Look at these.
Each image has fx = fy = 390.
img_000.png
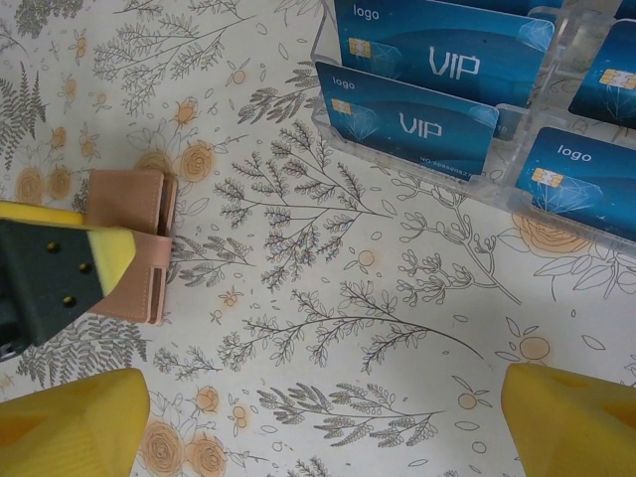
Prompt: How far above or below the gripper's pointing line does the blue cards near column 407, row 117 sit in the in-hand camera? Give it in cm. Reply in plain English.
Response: Target offset 4.7 centimetres up.

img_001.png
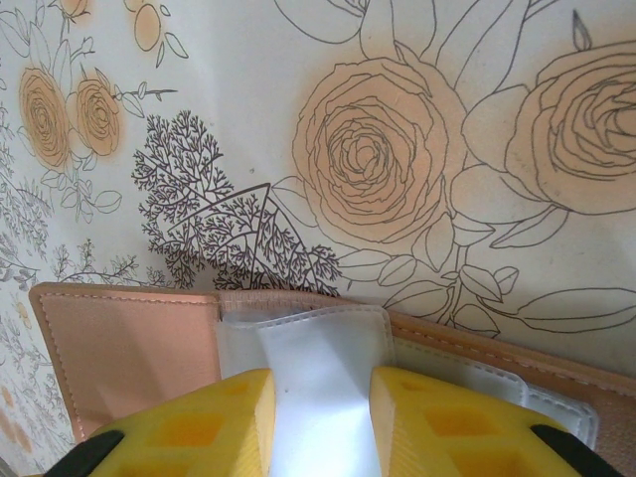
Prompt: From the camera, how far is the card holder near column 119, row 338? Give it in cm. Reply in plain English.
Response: It's about 11.0 centimetres away.

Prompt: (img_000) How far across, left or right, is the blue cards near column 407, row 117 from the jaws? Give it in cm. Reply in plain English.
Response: Best guess: 4.0 centimetres right.

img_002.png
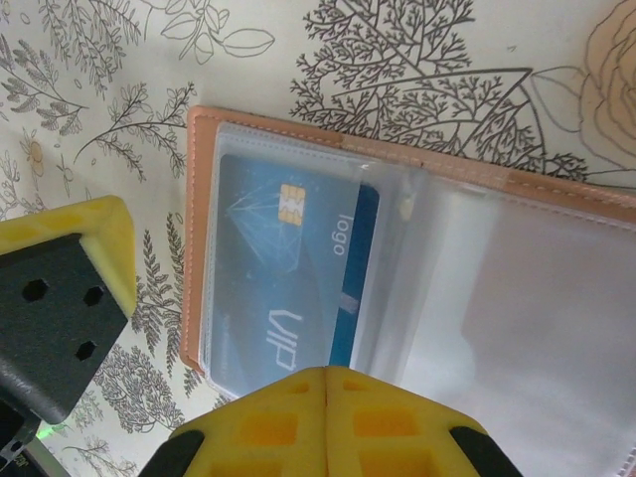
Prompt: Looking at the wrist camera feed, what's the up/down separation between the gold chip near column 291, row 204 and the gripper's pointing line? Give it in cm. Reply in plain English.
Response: Just 3.3 centimetres up.

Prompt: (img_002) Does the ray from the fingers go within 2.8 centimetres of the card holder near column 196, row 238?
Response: no

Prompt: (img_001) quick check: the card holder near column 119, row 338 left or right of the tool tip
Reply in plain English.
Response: Left, I think.

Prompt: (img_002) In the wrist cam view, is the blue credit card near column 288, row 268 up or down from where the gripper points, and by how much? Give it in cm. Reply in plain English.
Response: Target offset 1.3 centimetres up.

